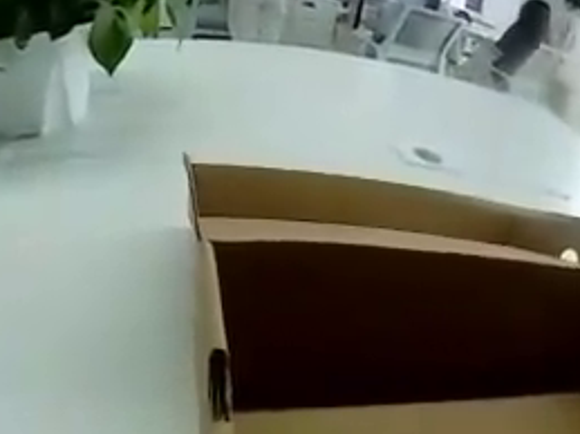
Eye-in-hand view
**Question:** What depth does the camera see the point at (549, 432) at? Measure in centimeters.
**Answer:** 25.0

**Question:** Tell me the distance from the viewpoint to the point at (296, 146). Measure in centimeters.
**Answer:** 53.8

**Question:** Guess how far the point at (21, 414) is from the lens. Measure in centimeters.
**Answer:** 20.2

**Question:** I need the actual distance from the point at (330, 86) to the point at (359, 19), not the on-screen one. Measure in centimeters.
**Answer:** 271.7

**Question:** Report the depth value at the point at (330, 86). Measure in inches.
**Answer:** 31.4

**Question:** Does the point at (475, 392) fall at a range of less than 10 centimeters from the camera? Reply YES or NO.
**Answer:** NO.

